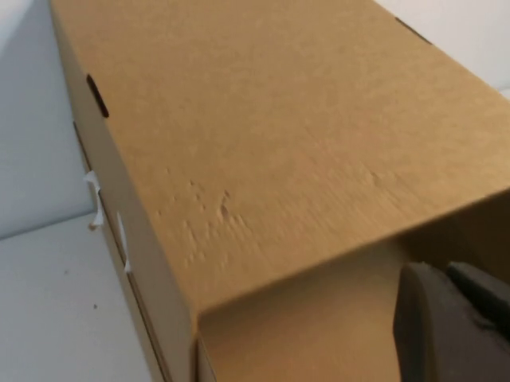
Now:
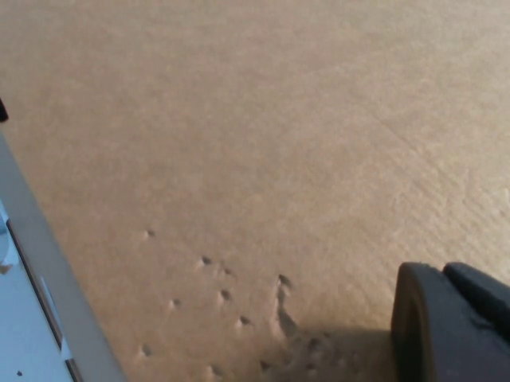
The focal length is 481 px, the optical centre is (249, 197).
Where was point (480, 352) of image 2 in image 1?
on the gripper
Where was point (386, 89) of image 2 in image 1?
[313, 109]
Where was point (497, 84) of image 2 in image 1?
[386, 109]
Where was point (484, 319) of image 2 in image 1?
on the gripper
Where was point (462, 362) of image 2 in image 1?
on the gripper
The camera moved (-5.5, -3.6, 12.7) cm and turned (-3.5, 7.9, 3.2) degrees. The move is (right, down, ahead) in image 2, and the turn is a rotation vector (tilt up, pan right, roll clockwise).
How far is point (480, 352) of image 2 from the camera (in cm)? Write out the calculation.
Same point in image 1: it moves with the camera, so can't triangulate
Estimated depth ≈ 7.5 cm
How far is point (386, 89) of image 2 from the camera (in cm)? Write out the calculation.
Same point in image 1: (313, 109)
Lens distortion: small
Without the rotation = (313, 109) rotated by (3.5, -7.9, -3.2) degrees = (241, 77)
Disparity in x = 241 - 386 = -145 px
Pixels from centre = 241 - 249 = -8 px
Depth = (focal length × move right - pixels from centre × move ahead) / disparity = (481 × (-5.5) - (-8) × 12.7) / (-145) = (-2645.5 - (-101.6)) / (-145) = -2543.9 / (-145) = 17.5 cm
